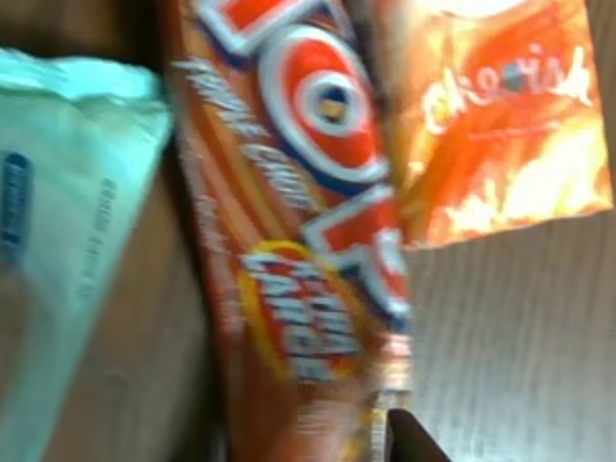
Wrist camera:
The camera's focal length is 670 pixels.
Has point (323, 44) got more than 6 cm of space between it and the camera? Yes
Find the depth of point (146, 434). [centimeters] 15.1 cm or so.
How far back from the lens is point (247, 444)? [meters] I'd say 0.137 m.
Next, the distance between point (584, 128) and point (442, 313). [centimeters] Just about 5.8 cm.
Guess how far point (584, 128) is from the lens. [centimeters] It's about 15.1 cm away.
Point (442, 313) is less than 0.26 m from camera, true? Yes
